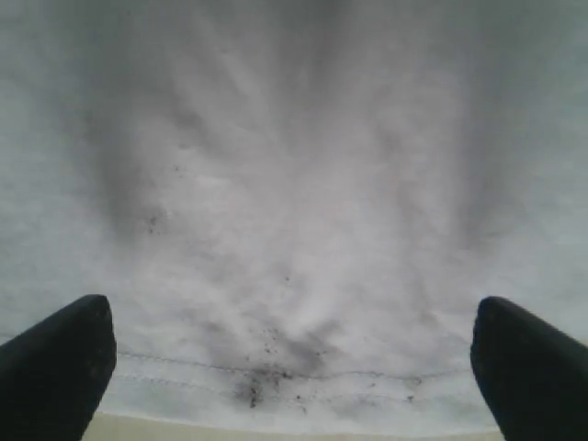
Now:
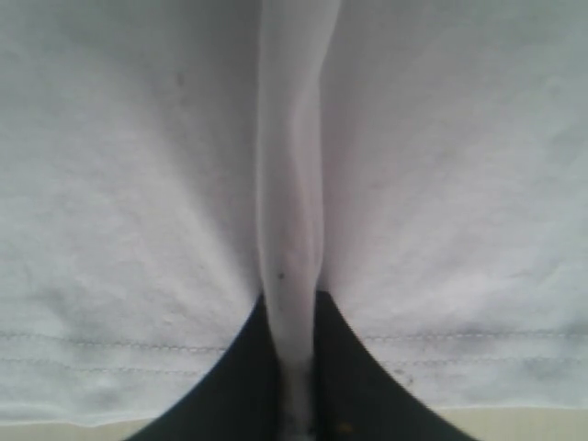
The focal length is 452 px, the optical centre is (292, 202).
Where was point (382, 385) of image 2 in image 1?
on the gripper
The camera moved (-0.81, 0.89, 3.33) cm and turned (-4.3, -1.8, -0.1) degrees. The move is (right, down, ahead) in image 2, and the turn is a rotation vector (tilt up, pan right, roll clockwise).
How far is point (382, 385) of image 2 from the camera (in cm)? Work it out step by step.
Same point in image 1: it moves with the camera, so can't triangulate
Depth by eye: about 7.7 cm
